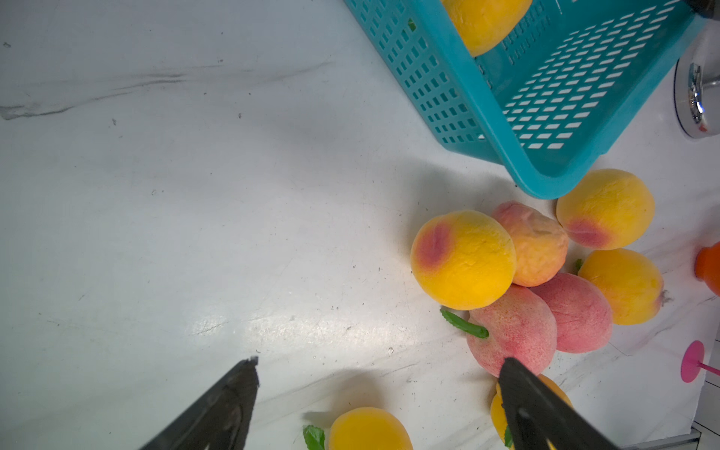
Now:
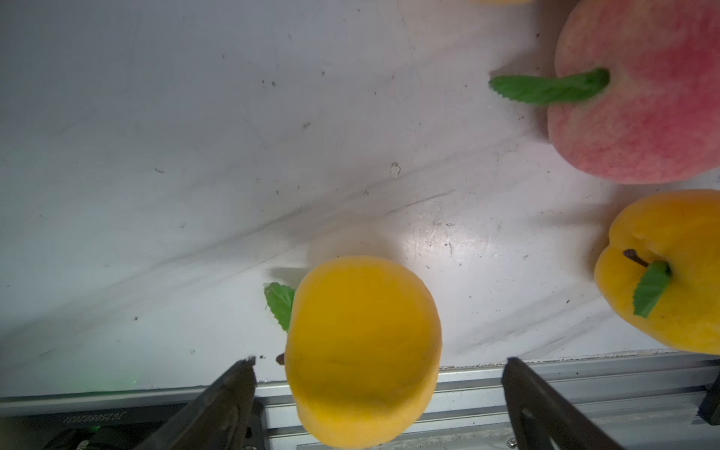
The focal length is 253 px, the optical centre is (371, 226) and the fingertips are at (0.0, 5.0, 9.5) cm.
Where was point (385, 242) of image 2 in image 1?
[378, 393]
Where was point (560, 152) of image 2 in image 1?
[471, 351]
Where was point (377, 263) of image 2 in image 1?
[376, 413]
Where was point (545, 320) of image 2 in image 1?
[465, 442]
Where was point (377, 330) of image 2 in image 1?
out of view
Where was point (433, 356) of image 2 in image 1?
out of view
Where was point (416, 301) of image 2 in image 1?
[399, 436]
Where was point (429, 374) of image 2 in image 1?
out of view
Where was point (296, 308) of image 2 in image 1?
[330, 444]
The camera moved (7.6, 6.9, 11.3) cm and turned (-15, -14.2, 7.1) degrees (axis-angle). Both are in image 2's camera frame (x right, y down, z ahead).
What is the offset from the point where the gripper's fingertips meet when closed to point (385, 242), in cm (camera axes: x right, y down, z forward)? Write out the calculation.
Same point in image 1: (378, 393)
Lens distortion: small
With the camera's turn undone = (378, 393) rotated by (15, 14.2, -7.1) degrees = (453, 310)
Disparity in x = 453 - 385 = 68 px
Pixels from centre = 453 - 371 = 82 px
Depth = (focal length × move right - pixels from centre × move ahead) / disparity = (253 × 7.6 - 82 × 11.3) / 68 = (1922.8 - 926.6) / 68 = 996.2 / 68 = 14.7 cm
Right of the camera = (x - centre x) × depth / focal length = (385 - 371) × 14.7 / 253 = 0.8 cm
Down from the camera = (y - centre y) × depth / focal length = (242 - 226) × 14.7 / 253 = 0.9 cm
From the fingertips = (right, down, depth) - fingertips = (0.8, 0.9, 14.7) - (0.0, 5.0, 9.5) = (0.8, -4.1, 5.2) cm
Is that point where the fingertips would close? no
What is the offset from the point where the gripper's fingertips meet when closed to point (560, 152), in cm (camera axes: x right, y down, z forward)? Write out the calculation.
Same point in image 1: (471, 351)
Lens distortion: small, but non-square pixels can throw off triangulation
Estimated depth ≈ 12.8 cm
Right of the camera ≈ 9.5 cm
Down from the camera ≈ -3.5 cm
From the fingertips = (right, down, depth) - fingertips = (9.5, -3.5, 12.8) - (0.0, 5.0, 9.5) = (9.5, -8.5, 3.3) cm
Is that point where the fingertips would close? no
